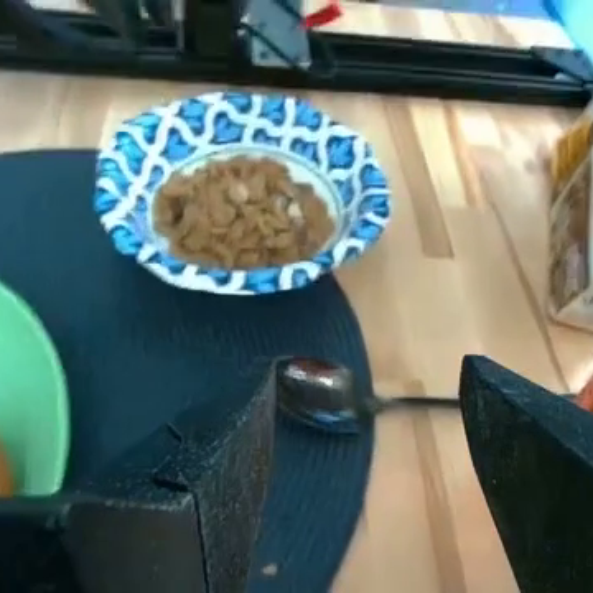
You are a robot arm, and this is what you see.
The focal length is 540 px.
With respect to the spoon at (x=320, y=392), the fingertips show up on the right side of the frame.
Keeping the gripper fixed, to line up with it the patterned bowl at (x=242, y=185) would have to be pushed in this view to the right.
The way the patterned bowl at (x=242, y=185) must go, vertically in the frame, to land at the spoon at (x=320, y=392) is down.
